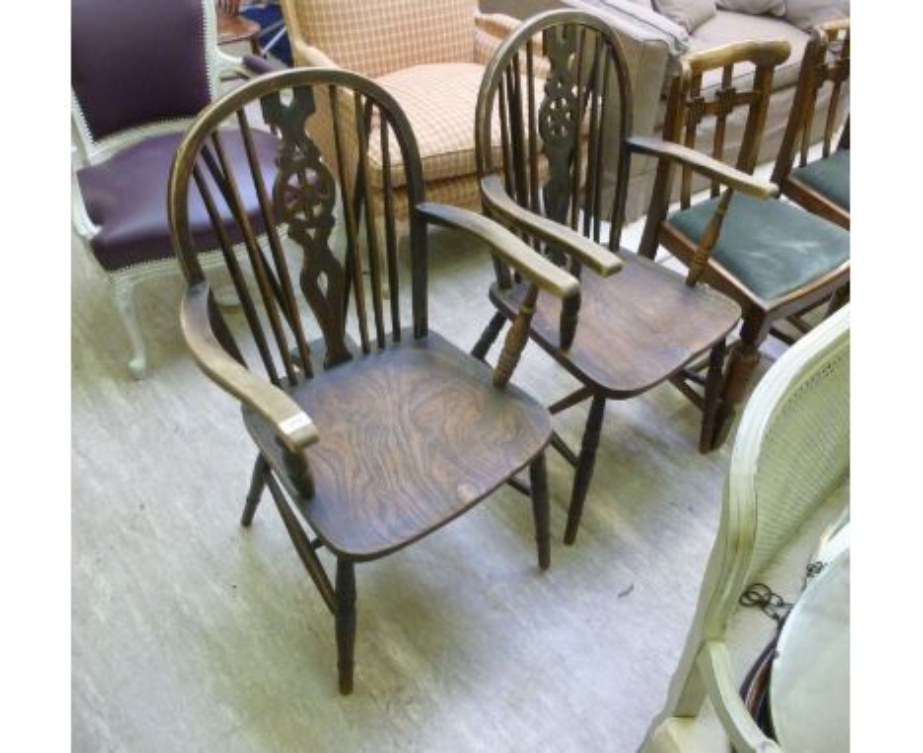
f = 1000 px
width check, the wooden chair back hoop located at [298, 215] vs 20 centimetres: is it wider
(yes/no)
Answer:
Yes
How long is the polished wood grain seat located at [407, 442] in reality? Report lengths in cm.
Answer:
43.5 centimetres
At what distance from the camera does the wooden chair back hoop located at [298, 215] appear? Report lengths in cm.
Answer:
178.8 centimetres
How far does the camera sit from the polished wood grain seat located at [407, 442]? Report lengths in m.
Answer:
1.686 metres
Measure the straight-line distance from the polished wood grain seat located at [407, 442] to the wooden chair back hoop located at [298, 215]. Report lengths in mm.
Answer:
459 millimetres
